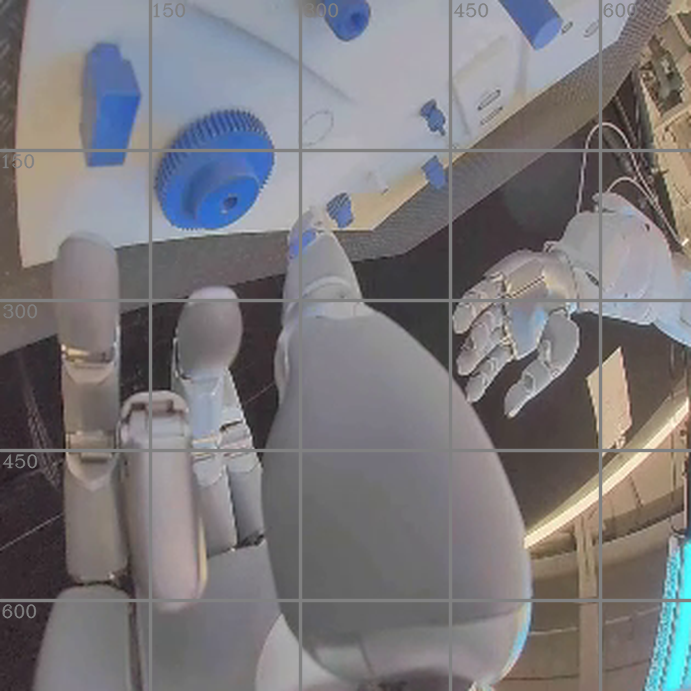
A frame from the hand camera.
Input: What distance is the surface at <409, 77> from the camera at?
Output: 15.9 centimeters.
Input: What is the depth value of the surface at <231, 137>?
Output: 11.1 centimeters.
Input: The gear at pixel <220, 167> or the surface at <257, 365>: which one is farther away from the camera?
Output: The surface at <257, 365>.
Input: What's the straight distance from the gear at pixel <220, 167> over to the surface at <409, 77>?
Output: 12.8 centimeters.
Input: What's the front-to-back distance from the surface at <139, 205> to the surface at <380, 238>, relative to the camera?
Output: 38.5 centimeters.
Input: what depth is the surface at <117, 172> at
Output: 9.5 centimeters.
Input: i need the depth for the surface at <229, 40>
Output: 8.1 centimeters.
